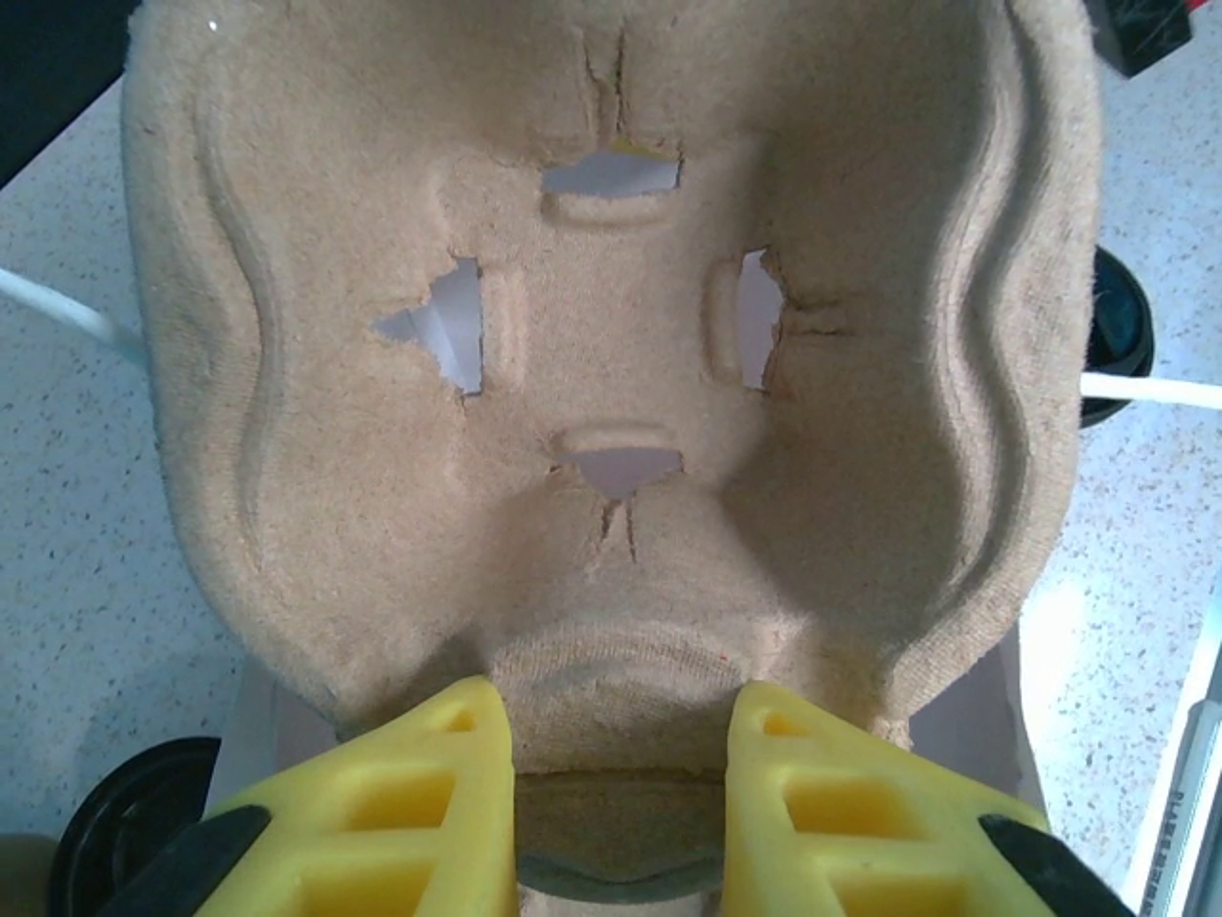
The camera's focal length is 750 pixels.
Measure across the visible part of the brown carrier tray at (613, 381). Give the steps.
Actual size ≈ 10.2 cm
Edges: (161, 451), (1075, 451)
Size in the image = 1075 - 161 = 914 px
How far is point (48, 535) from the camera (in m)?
0.372
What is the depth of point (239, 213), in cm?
8.0
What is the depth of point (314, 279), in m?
0.089
